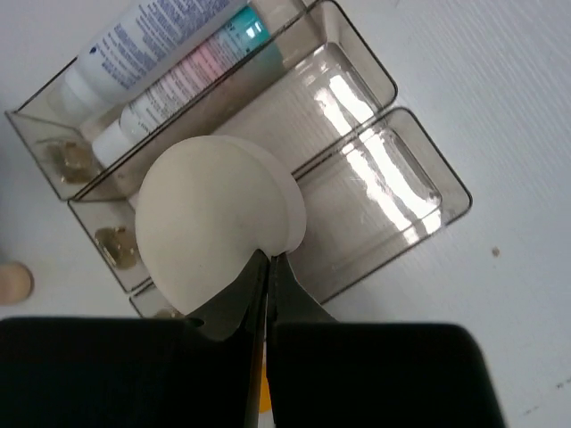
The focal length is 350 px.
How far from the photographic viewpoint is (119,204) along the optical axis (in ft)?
0.977

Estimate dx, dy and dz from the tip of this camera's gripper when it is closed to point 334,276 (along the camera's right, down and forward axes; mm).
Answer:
(46, 30, 135)

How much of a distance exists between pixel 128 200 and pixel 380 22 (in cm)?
25.3

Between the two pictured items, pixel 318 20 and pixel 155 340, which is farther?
pixel 318 20

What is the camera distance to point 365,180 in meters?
0.274

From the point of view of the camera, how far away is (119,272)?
25.2 centimetres

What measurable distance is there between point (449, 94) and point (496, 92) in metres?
0.033

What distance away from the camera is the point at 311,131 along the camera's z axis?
0.277 metres

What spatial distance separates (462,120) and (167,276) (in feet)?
0.767

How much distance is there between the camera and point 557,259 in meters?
0.256

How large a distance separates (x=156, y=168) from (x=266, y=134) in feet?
0.498

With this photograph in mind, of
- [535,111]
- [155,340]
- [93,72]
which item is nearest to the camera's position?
[155,340]

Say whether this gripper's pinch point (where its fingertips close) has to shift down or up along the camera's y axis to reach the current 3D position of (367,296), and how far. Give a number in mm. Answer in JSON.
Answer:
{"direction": "down", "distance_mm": 46}

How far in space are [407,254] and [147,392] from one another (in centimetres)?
26.7

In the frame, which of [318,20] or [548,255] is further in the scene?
[548,255]

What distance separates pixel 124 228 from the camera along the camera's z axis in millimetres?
280

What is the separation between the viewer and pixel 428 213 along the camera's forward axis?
0.881ft

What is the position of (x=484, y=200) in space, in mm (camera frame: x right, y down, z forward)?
(149, -14, 261)

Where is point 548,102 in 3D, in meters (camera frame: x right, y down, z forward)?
(0.189, -0.084, 0.248)

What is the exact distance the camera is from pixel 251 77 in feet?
0.802

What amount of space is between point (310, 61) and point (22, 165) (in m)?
0.281

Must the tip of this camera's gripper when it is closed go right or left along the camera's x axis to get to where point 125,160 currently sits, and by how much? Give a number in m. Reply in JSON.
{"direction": "left", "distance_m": 0.106}

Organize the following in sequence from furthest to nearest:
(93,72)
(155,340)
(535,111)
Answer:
(535,111) > (93,72) > (155,340)

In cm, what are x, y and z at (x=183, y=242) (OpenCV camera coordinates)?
(-4.4, 1.0, 15.0)

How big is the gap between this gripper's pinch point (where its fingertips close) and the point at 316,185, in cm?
14.2

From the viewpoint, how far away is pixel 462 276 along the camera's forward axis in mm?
268

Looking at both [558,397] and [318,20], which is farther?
[558,397]
